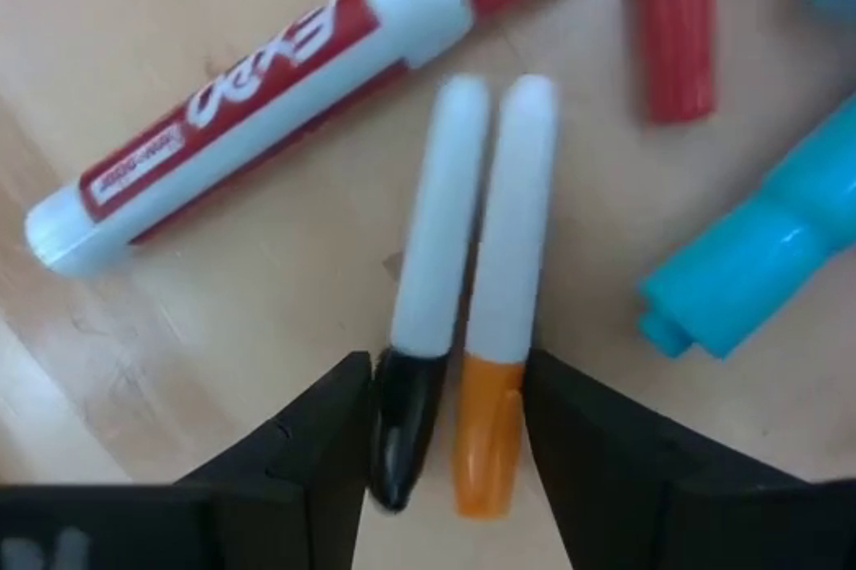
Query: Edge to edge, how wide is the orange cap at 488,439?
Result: 1.2 cm.
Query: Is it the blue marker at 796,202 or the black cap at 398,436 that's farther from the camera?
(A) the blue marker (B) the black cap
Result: (B)
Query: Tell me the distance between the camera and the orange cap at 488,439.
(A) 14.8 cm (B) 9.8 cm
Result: (B)
